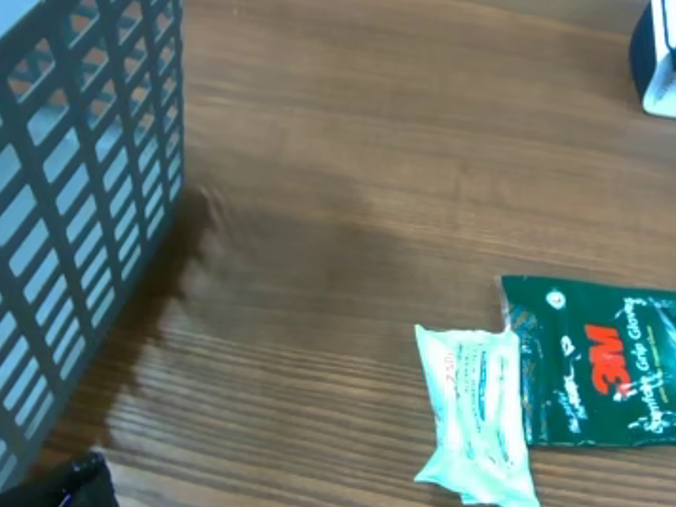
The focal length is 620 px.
Q1. Is the green pouch beyond where the jaws end up after a 9.6 inches advance along their pointing direction?
A1. yes

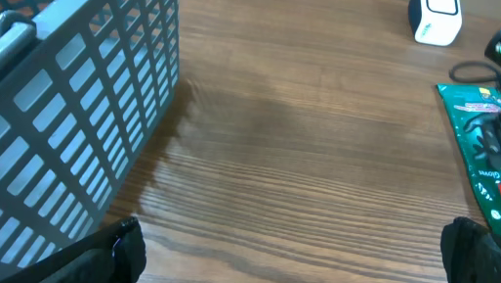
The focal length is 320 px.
Q2. Is the basket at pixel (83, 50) beyond where the jaws end up after a 10 inches advance along their pointing direction?
A2. no

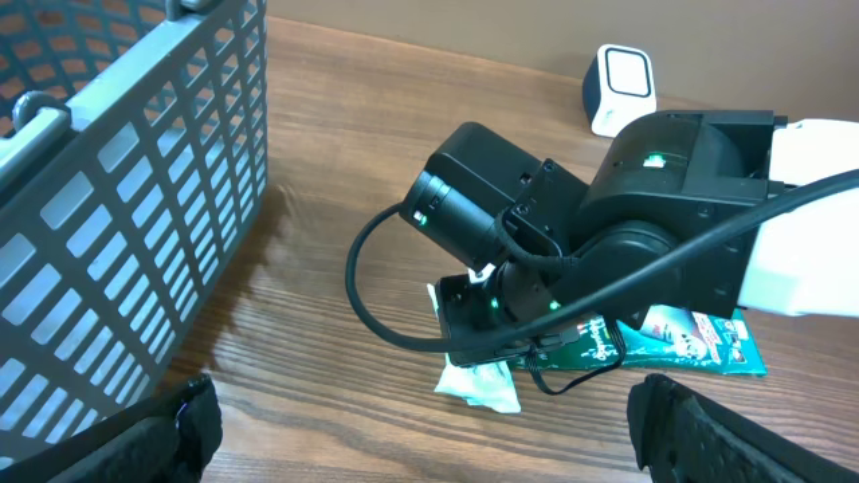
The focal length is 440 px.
Q3. Is the basket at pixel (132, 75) beyond where the jaws end up after a 4 inches advance along their pointing direction?
A3. yes

